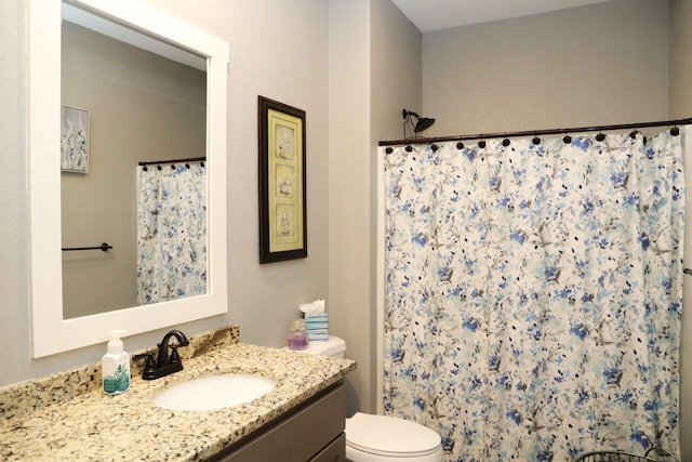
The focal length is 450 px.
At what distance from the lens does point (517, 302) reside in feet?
7.24

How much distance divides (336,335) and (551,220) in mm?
1261

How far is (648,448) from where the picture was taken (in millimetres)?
2014

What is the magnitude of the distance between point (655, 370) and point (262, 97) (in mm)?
2112

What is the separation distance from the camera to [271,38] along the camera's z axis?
204cm

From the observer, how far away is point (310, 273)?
7.76 ft

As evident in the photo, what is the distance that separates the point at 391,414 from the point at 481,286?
2.90ft

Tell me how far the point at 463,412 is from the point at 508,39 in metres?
2.34

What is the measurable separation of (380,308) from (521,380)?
79 cm

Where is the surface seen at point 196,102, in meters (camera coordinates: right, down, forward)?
(-0.55, -0.48, 1.68)

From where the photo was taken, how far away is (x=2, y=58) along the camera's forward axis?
1.12 m

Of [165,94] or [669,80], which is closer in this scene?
[165,94]

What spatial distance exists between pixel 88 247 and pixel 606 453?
2282mm

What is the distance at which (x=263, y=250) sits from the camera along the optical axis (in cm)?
198

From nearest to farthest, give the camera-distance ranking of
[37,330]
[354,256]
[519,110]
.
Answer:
[37,330] → [354,256] → [519,110]

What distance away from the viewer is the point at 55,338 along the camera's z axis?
1.21 meters

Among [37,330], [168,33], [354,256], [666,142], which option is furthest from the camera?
[354,256]

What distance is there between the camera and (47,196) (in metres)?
1.21

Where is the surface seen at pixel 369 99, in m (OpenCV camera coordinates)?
(0.12, -0.70, 2.40)

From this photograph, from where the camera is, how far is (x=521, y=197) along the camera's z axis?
220 centimetres

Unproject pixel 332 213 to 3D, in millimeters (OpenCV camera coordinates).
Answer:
(-75, -95, 2502)

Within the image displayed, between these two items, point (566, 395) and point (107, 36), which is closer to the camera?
point (107, 36)

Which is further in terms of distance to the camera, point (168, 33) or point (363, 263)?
point (363, 263)
